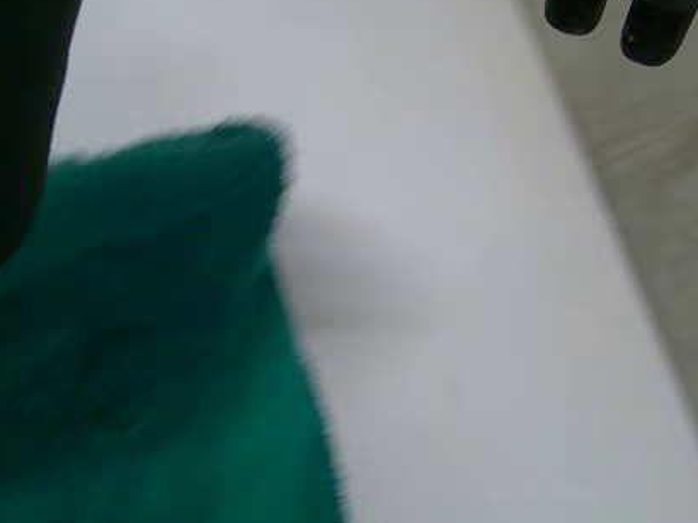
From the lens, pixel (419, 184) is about 46.8 centimetres away.
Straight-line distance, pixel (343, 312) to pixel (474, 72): 31.3 centimetres.
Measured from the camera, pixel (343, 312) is 37.7 centimetres away.
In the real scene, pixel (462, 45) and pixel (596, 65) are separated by 16.8 centimetres, point to point.
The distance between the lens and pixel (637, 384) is 55.8 centimetres.
